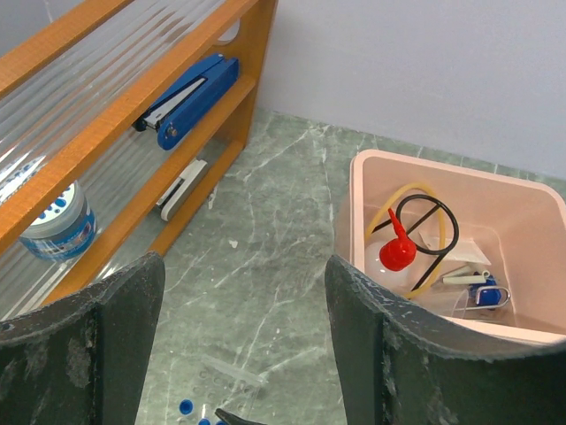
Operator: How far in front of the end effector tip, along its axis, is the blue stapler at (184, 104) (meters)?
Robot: Around 0.27 m
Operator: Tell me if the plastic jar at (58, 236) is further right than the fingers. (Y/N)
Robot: N
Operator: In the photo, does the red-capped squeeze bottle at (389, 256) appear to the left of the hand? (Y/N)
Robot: N
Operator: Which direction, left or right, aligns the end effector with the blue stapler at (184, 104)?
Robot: Left
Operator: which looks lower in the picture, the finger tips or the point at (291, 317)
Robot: The point at (291, 317)
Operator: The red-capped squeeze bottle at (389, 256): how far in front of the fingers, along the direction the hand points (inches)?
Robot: Around 6 in
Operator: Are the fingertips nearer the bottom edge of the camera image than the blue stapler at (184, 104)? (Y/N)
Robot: Y
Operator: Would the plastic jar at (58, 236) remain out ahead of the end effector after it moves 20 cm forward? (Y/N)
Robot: N
